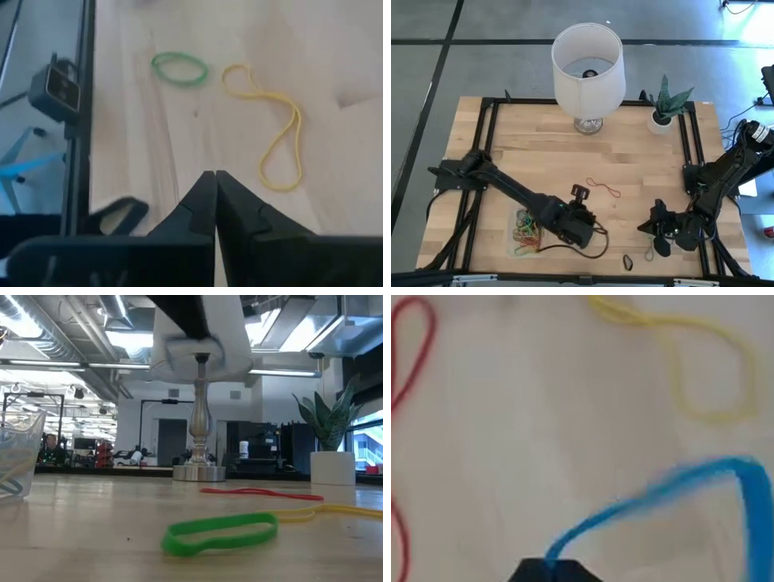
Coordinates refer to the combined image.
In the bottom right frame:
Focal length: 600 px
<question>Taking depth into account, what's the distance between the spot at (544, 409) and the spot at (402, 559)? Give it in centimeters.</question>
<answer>9.9 centimeters</answer>
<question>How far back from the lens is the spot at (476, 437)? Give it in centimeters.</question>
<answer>26.6 centimeters</answer>
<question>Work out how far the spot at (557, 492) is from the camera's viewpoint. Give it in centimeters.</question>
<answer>25.2 centimeters</answer>
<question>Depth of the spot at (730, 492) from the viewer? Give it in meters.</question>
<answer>0.232 meters</answer>
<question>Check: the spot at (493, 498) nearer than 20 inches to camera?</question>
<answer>yes</answer>
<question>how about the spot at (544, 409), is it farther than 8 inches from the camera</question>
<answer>yes</answer>
